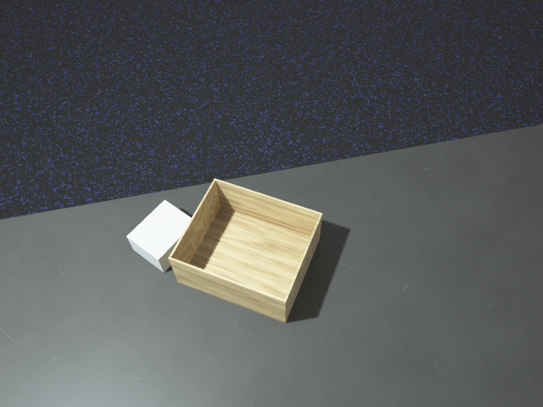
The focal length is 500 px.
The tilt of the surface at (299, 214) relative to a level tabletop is 90°.
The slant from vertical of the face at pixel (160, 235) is 90°.
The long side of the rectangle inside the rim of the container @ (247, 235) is 0.158 m.
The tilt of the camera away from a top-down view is 34°.
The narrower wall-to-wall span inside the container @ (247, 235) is 0.133 m.
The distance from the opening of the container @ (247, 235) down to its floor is 0.069 m.
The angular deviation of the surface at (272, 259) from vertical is 90°.
